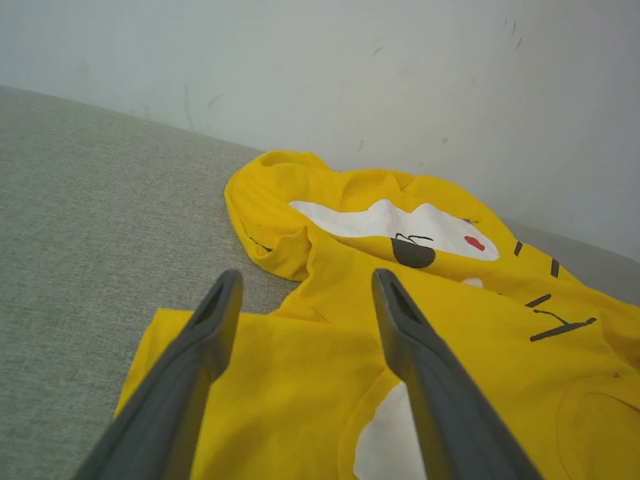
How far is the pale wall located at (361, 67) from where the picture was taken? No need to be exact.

44 centimetres

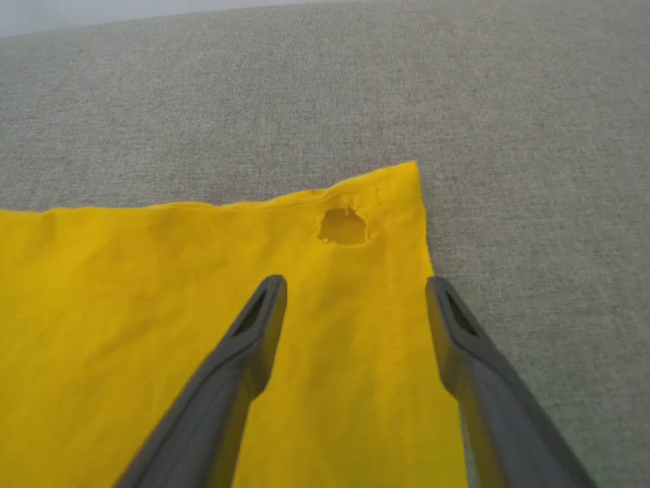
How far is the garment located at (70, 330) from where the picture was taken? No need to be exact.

13 centimetres

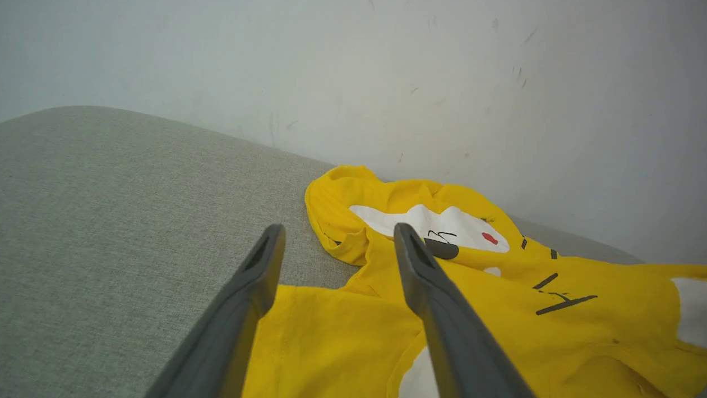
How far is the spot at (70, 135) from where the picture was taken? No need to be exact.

30 centimetres

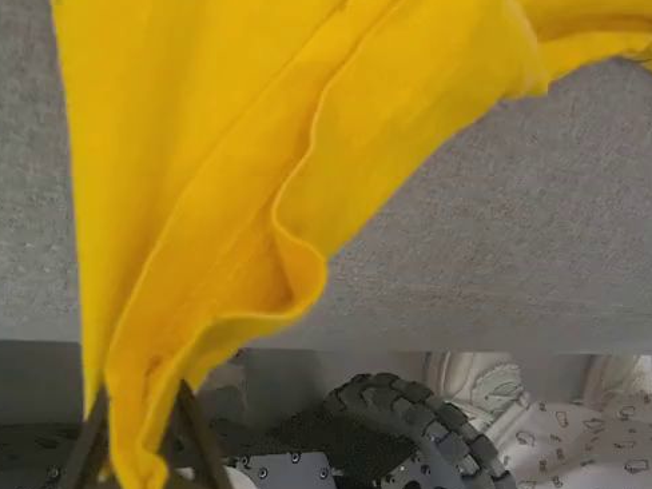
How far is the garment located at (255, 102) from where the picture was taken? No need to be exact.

14 centimetres

